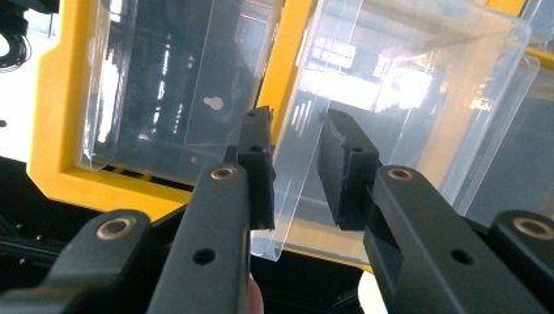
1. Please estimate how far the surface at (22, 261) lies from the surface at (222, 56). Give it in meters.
1.385 m.
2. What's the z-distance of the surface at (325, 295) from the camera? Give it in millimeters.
1290 mm.
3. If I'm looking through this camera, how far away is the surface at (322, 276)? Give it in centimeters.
126.4 cm.
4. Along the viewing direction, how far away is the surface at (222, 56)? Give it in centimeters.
14.1 cm.
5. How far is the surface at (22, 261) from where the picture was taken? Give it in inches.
41.9 in.
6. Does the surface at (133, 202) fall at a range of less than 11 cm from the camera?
Nope.
